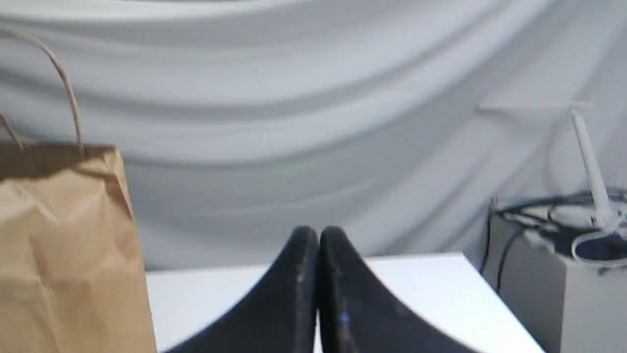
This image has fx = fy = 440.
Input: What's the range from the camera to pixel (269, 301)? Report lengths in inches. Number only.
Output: 3.0
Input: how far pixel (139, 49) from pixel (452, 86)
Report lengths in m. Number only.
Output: 0.756
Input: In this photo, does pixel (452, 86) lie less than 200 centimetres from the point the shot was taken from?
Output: Yes
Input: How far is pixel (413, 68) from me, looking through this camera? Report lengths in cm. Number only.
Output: 107.9
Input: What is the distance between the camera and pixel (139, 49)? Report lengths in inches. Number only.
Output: 41.6
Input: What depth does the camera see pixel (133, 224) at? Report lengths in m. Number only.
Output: 0.306
